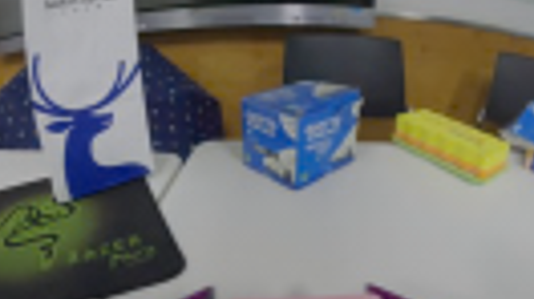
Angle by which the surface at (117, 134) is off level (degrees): 89°
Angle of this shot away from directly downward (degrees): 66°
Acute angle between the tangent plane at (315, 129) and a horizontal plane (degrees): 89°
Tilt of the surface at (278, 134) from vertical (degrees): 2°
